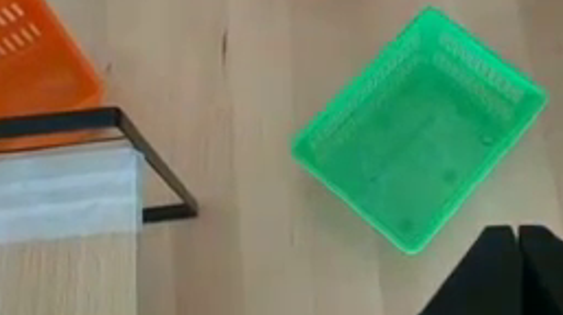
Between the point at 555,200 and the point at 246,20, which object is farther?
the point at 246,20

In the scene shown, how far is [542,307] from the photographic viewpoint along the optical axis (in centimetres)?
7.6

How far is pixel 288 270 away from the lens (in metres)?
0.510

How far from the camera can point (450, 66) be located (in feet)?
1.753

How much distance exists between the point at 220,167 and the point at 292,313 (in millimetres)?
122

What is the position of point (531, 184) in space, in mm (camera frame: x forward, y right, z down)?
(511, 188, 21)

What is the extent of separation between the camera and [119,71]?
22.80 inches

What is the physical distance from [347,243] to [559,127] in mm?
189

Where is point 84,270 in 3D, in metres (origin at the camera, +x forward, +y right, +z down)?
(0.371, -0.093, 0.055)

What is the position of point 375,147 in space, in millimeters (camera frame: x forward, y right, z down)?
(534, 72, -7)

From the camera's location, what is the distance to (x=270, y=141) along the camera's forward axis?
1.792 feet

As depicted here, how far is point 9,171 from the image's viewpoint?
0.389 metres

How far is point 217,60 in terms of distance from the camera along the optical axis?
1.883 ft

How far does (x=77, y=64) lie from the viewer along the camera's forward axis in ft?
1.819

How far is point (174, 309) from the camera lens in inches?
20.09

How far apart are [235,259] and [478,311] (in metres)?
0.448

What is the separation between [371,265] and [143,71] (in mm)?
233

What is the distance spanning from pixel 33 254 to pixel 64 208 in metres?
0.026

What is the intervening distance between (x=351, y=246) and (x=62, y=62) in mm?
259

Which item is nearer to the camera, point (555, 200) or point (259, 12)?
point (555, 200)
